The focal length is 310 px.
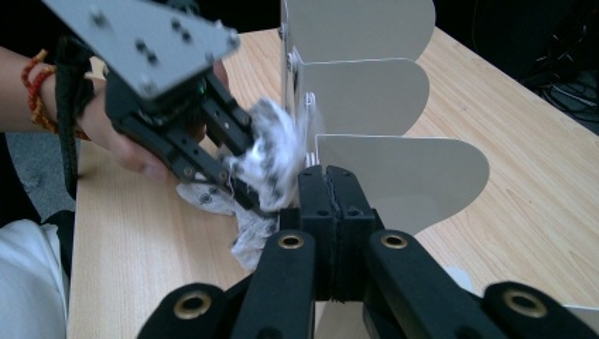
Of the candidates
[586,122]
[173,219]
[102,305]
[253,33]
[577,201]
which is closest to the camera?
[102,305]

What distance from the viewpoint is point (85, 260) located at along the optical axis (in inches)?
10.09

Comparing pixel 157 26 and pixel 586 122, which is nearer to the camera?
pixel 157 26

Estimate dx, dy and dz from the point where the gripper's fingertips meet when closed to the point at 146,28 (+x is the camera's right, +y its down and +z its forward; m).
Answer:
(-0.080, -0.073, 0.031)

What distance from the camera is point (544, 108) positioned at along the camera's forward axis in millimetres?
424

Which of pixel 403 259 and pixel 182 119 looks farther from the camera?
pixel 182 119

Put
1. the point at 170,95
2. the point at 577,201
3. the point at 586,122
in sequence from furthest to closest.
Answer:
the point at 586,122 → the point at 577,201 → the point at 170,95

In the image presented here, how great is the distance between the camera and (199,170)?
7.79 inches

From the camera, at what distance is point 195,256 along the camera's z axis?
0.865 ft

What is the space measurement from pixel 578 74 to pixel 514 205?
1.930 m

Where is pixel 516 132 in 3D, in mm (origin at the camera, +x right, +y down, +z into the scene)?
(277, -48, 388)

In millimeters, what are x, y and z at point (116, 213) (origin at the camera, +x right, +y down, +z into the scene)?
(-171, 42, 287)

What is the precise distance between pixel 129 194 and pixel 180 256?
9.2 centimetres

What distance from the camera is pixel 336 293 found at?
0.266 feet

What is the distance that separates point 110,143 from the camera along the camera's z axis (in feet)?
0.676

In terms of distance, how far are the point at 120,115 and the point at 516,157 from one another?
1.320 feet

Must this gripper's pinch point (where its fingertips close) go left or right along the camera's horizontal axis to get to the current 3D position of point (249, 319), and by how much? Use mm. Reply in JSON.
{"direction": "left", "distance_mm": 17}

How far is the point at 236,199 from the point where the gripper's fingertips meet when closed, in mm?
113

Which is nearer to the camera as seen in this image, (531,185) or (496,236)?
(496,236)

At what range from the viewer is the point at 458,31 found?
139.0cm

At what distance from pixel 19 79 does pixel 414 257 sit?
0.324 metres

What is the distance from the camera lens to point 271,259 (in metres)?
0.063

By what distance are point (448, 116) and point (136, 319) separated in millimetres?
406

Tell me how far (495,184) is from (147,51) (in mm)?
347

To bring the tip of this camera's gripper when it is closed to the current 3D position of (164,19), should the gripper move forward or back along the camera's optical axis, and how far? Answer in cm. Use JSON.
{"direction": "forward", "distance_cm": 3.4}

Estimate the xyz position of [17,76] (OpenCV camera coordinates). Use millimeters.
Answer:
(-228, -75, 248)

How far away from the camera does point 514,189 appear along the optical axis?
32.6cm
